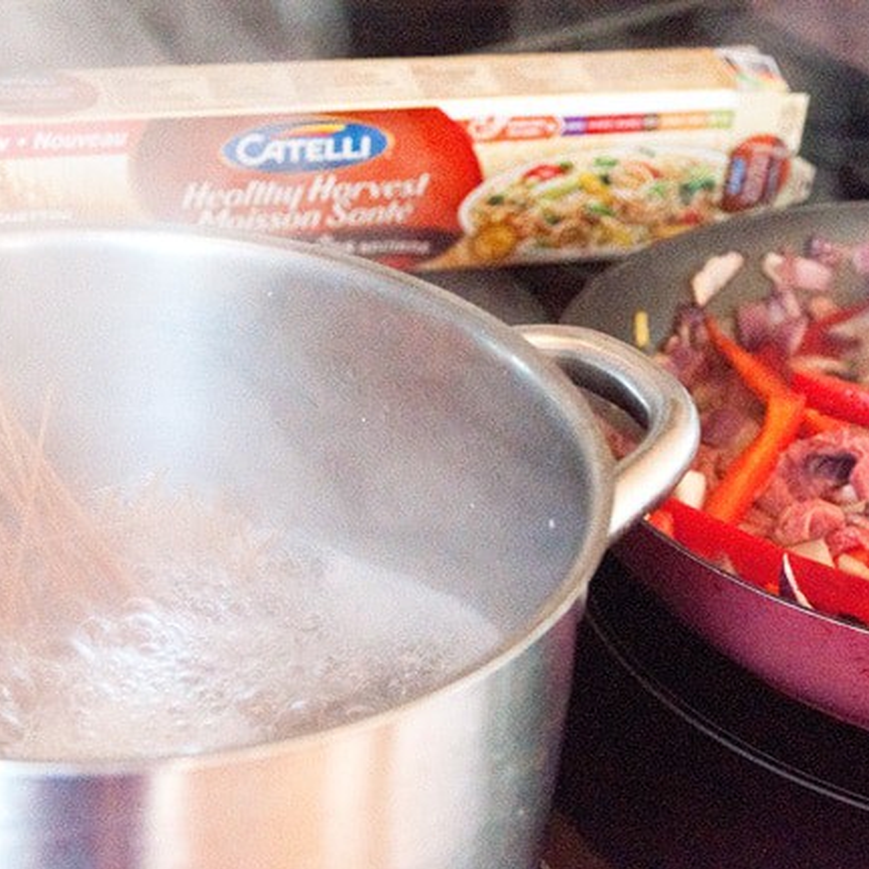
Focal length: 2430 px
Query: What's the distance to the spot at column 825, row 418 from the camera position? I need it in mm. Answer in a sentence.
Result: The camera is 732 millimetres from the spot at column 825, row 418.
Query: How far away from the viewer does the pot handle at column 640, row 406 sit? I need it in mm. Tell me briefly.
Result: Estimated at 586 millimetres.
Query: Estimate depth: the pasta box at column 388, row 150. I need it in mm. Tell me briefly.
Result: Looks like 775 millimetres.
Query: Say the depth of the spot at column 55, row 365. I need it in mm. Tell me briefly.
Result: 644 millimetres.
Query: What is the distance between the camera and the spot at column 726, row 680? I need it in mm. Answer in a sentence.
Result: I'd estimate 663 millimetres.
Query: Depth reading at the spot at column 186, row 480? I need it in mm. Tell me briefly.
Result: Looks like 663 millimetres.
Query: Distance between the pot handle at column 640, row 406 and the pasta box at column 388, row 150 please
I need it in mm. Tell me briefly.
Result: Approximately 217 millimetres.
